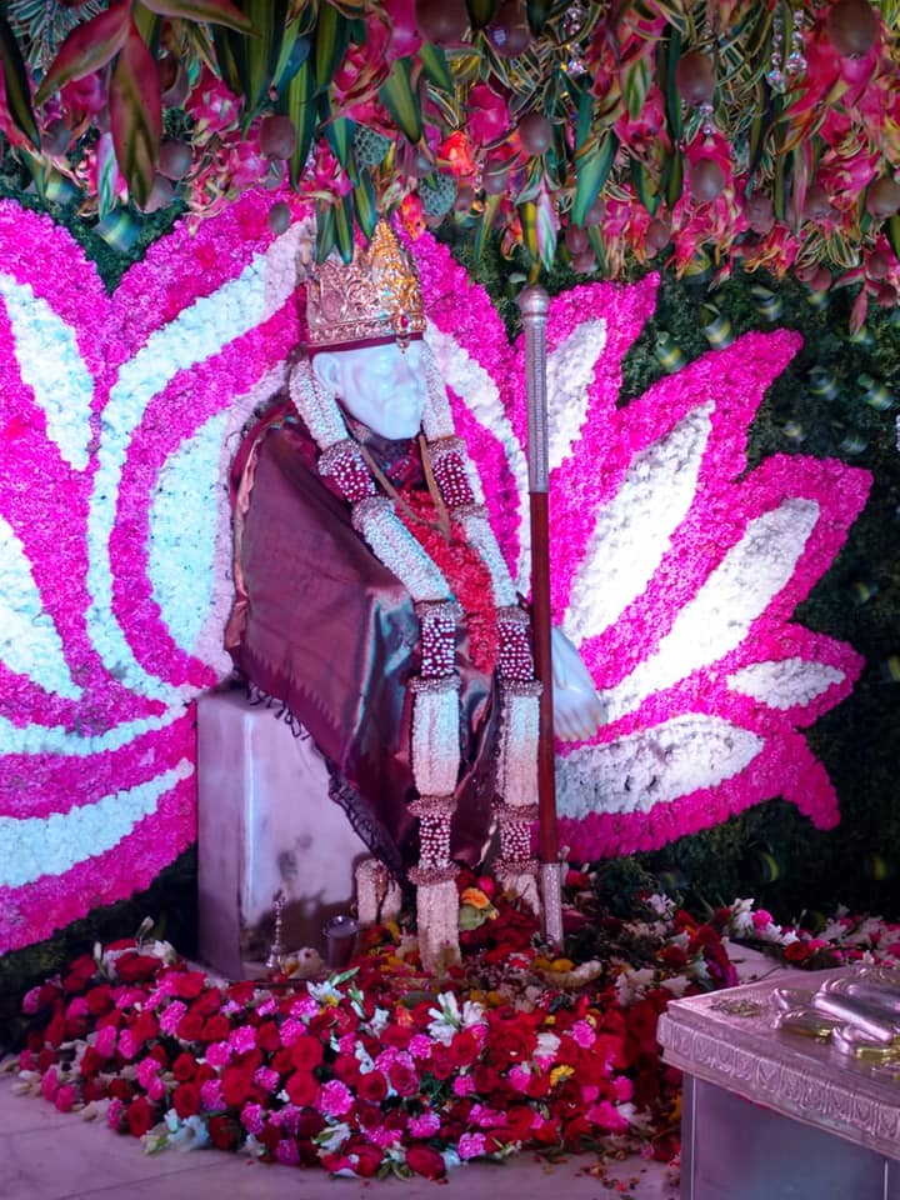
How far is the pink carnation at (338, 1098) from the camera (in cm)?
266.6
